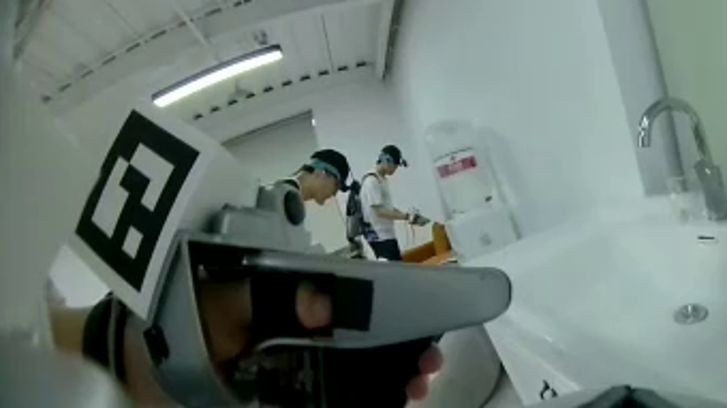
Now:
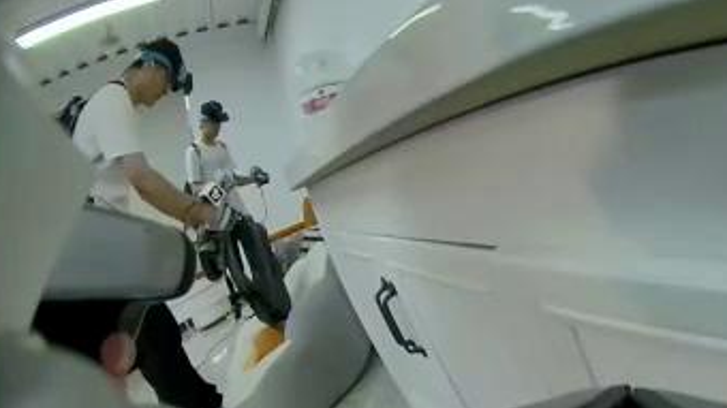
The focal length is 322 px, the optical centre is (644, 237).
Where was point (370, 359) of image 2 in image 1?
[500, 381]
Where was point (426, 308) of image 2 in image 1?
out of view
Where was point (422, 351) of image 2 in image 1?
out of view
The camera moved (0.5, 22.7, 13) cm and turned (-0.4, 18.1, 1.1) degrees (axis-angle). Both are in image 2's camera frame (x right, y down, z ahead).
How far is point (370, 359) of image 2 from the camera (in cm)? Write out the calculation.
In image 1: (500, 381)
Lens distortion: too large to triangulate
Estimated depth ≈ 110.1 cm
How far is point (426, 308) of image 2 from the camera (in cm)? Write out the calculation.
In image 1: out of view, so can't triangulate
Estimated depth ≈ 32.4 cm
